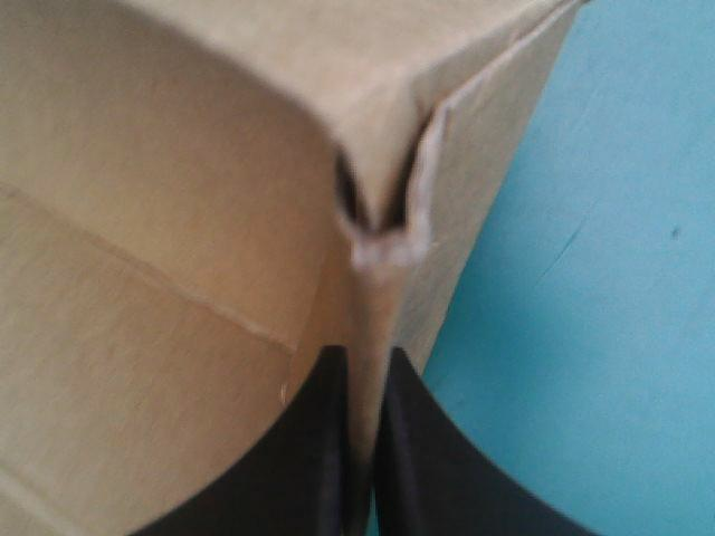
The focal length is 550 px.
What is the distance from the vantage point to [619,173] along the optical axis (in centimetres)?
21.7

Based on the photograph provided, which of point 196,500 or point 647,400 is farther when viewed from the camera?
point 647,400

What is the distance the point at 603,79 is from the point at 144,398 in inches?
9.10

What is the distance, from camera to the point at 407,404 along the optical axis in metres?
0.092

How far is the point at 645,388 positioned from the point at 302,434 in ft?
0.598

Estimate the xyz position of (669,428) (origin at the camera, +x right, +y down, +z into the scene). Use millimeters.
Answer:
(121, 72, 215)

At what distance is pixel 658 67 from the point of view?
21.4 centimetres

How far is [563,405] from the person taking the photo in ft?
0.735

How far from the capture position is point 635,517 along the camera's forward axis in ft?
0.711

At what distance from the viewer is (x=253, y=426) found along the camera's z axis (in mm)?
234

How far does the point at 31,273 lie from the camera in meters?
0.253

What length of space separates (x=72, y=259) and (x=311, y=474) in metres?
0.219

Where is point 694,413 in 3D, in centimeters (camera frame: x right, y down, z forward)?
(12.9, 6.6, 21.3)

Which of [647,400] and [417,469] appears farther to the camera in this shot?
[647,400]

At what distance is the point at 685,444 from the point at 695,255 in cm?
7.3

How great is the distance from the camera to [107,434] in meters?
0.238

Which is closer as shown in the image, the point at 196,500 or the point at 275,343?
the point at 196,500

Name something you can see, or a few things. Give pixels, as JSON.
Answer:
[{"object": "box", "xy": [169, 223]}]
